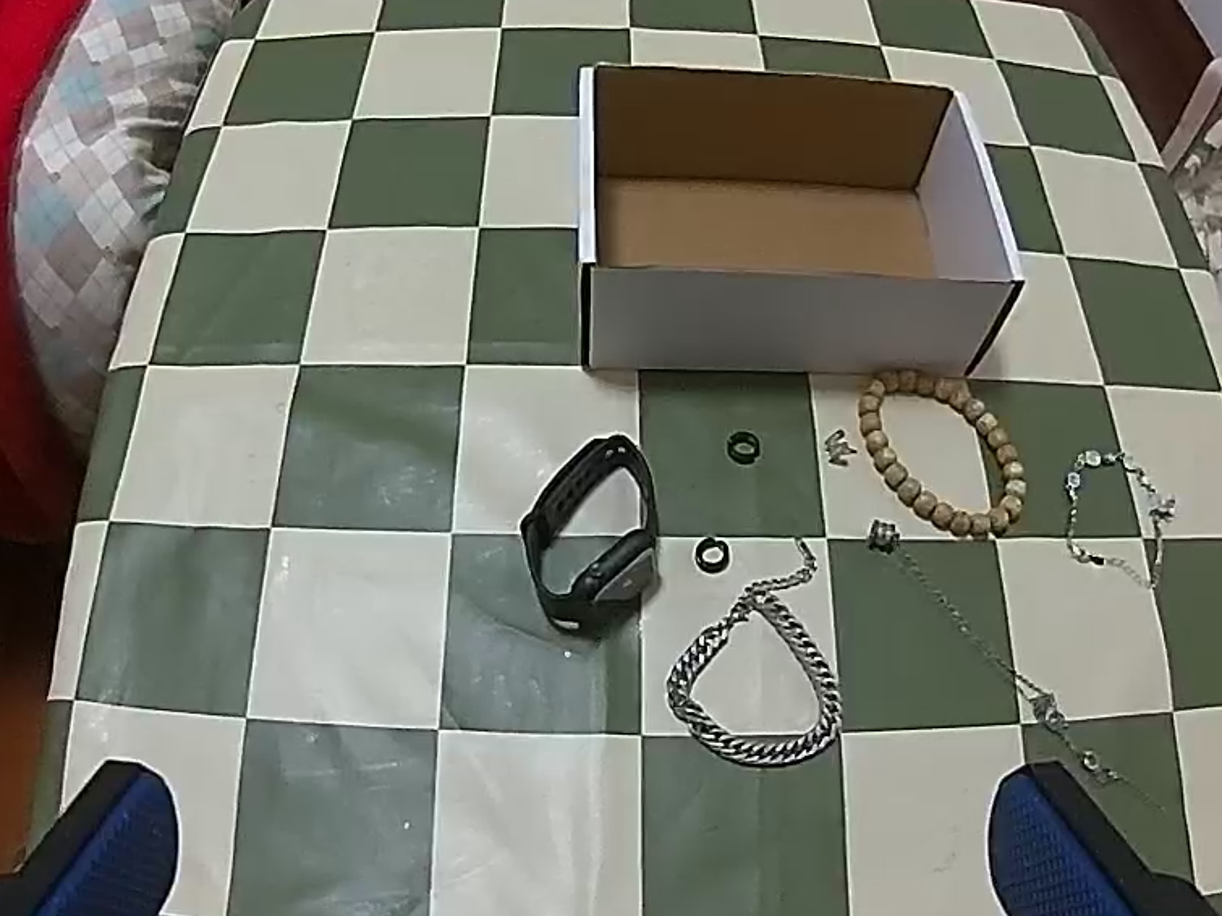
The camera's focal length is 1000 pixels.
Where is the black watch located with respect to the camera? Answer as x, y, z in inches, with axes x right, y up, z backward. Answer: (0.5, -1.7, -14.9)
